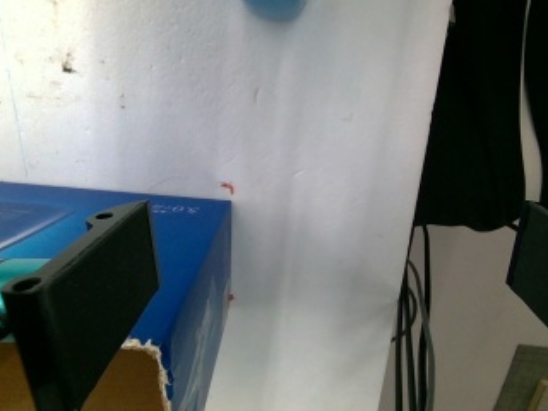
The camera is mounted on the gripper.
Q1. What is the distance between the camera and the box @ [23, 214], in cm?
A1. 23.0

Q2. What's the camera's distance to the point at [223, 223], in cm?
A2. 25.3

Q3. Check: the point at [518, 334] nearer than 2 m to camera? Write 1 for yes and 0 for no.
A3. 1

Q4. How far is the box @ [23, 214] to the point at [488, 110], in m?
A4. 0.369

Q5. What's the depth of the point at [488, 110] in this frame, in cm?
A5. 32.5

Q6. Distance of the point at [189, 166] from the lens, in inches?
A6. 11.1

